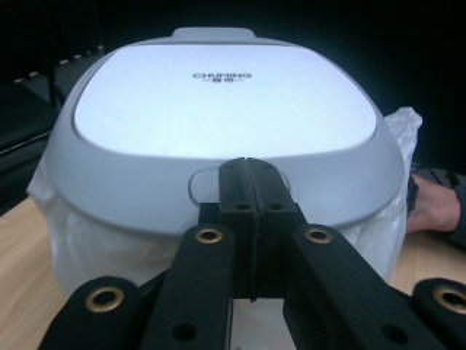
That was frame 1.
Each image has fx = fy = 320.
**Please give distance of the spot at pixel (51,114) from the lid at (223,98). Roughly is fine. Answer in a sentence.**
The 3D distance between the spot at pixel (51,114) and the lid at (223,98) comes to 96 centimeters.

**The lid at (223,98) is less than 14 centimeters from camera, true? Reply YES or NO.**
NO.

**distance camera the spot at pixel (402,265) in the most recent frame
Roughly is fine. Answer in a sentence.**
The spot at pixel (402,265) in the most recent frame is at a depth of 41 centimeters.

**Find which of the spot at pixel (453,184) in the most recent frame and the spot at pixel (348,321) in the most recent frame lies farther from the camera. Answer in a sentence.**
Of the spot at pixel (453,184) in the most recent frame and the spot at pixel (348,321) in the most recent frame, the one with the larger depth is the spot at pixel (453,184) in the most recent frame.

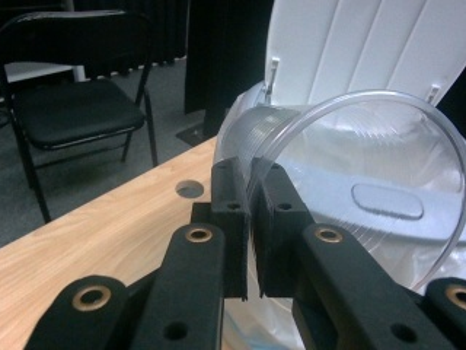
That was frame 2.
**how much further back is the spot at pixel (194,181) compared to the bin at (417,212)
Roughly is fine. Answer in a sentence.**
The front-to-back separation from the bin at (417,212) back to the spot at pixel (194,181) is 38 centimeters.

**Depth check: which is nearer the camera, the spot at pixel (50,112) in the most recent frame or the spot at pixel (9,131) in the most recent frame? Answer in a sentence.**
Looking at the spot at pixel (50,112) in the most recent frame and the spot at pixel (9,131) in the most recent frame, the camera sits closer to the spot at pixel (50,112) in the most recent frame.

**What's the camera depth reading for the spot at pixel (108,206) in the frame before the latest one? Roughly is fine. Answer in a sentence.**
The spot at pixel (108,206) in the frame before the latest one has a depth from the camera of 12 centimeters.

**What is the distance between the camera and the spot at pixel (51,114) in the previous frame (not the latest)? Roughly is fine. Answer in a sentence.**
The distance from the camera to the spot at pixel (51,114) in the previous frame (not the latest) is 94 centimeters.

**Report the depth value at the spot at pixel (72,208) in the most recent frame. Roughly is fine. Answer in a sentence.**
The depth at the spot at pixel (72,208) in the most recent frame is 126 centimeters.

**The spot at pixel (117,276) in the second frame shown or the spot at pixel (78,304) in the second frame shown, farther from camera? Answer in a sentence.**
Depth comparison of the spot at pixel (117,276) in the second frame shown and the spot at pixel (78,304) in the second frame shown: the farther is the spot at pixel (117,276) in the second frame shown.

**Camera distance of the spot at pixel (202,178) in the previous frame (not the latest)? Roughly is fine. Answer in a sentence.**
The spot at pixel (202,178) in the previous frame (not the latest) is at a depth of 13 centimeters.

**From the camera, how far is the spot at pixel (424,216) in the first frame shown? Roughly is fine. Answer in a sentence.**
Seen from the camera, the spot at pixel (424,216) in the first frame shown lies at a depth of 39 centimeters.

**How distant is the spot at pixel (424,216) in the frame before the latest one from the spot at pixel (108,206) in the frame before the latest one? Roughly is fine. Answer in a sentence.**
Taking depth into account, the spot at pixel (108,206) in the frame before the latest one and the spot at pixel (424,216) in the frame before the latest one are 38 centimeters apart.

